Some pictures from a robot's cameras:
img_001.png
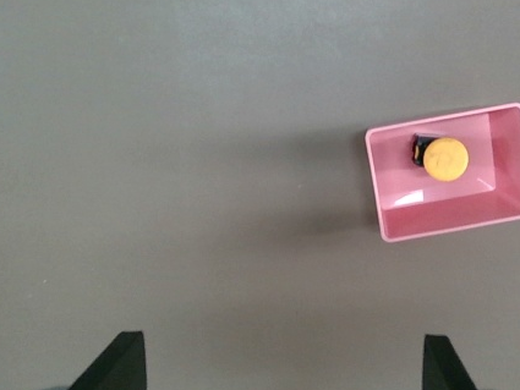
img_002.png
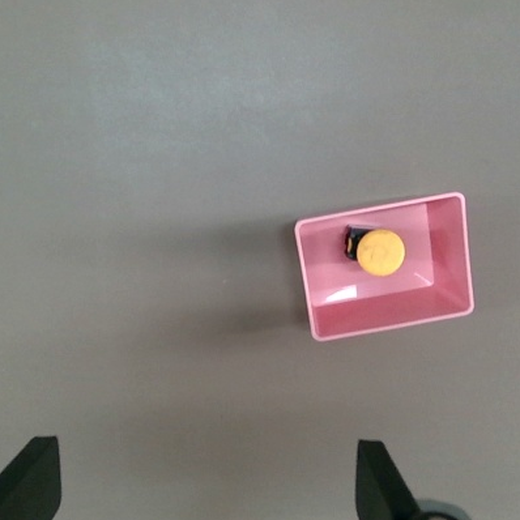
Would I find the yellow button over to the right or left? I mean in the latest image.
right
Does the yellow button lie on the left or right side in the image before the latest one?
right
